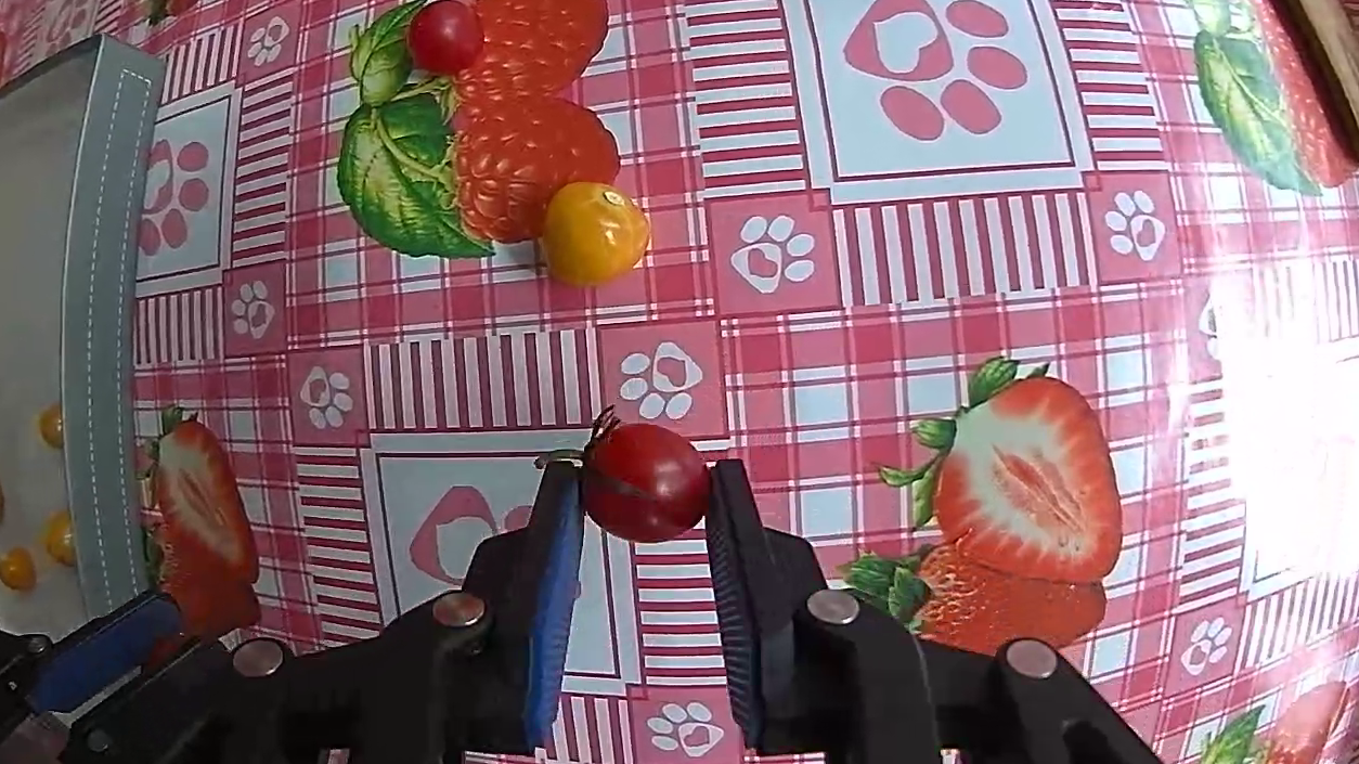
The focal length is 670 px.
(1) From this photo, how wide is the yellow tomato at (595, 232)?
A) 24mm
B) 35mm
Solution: A)
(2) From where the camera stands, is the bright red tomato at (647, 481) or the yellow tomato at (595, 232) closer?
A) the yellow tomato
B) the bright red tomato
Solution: B)
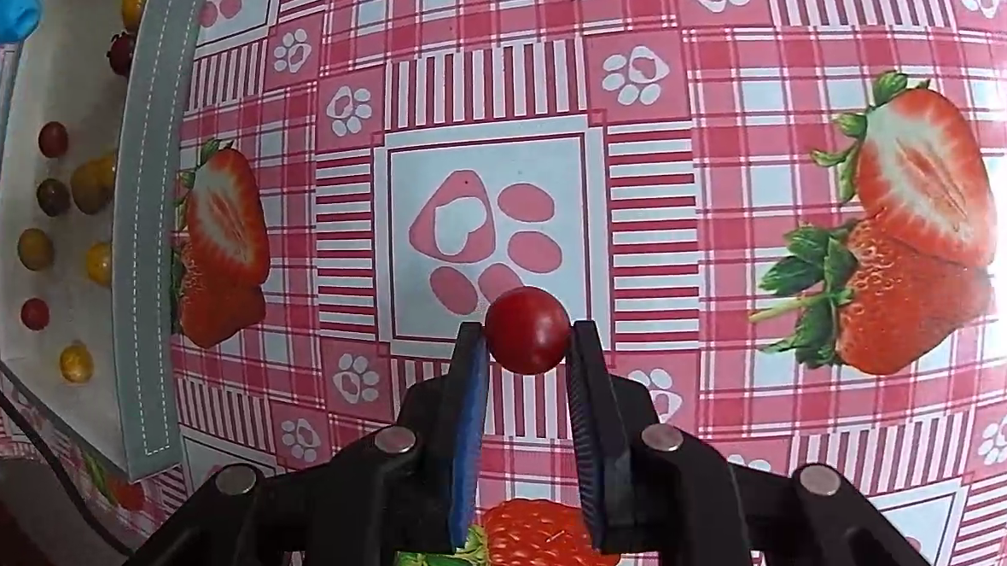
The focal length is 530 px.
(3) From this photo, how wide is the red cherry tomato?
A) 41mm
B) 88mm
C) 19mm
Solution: C)
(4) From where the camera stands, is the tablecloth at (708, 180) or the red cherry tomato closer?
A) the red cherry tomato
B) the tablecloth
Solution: A)
